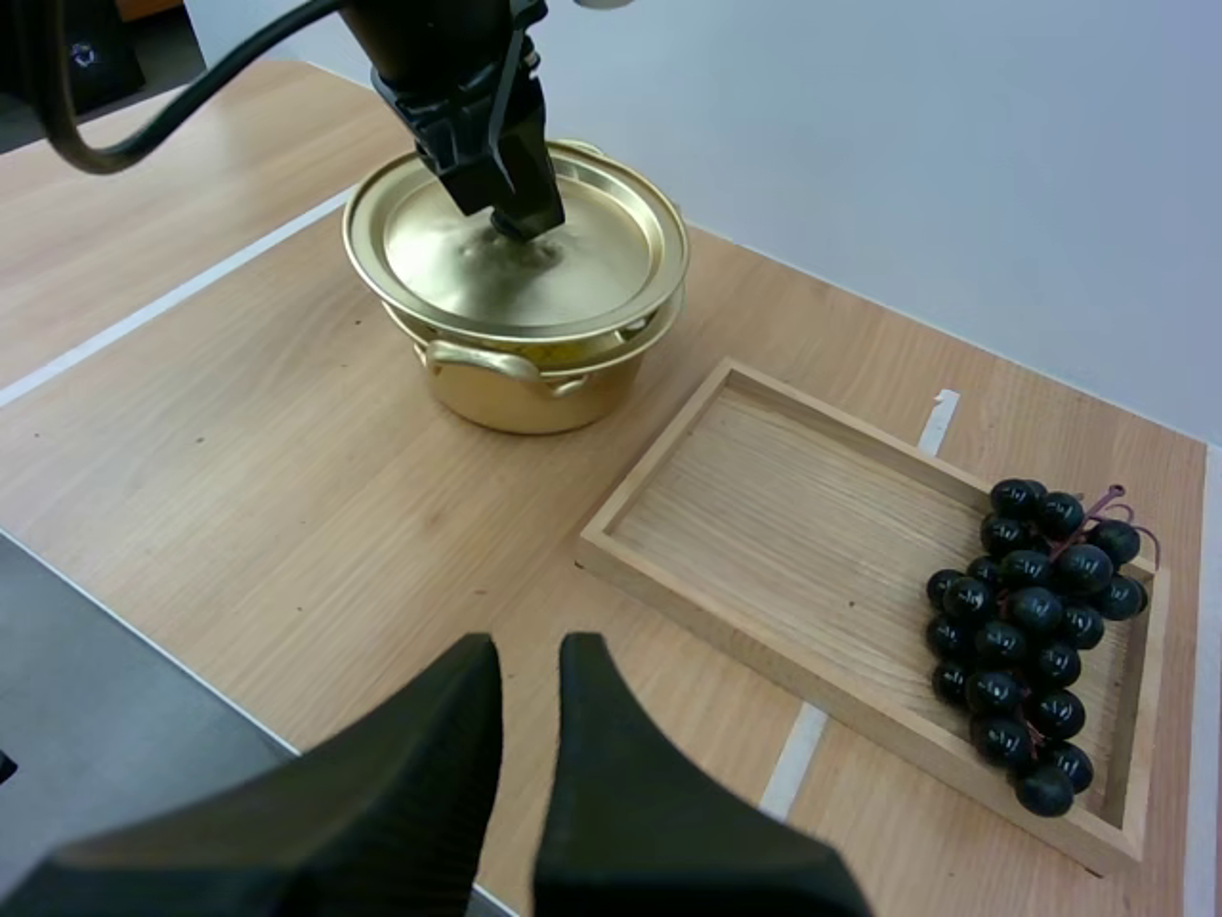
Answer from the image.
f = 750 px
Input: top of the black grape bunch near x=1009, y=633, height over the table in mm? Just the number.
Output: 69
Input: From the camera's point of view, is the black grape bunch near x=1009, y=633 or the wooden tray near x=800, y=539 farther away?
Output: wooden tray
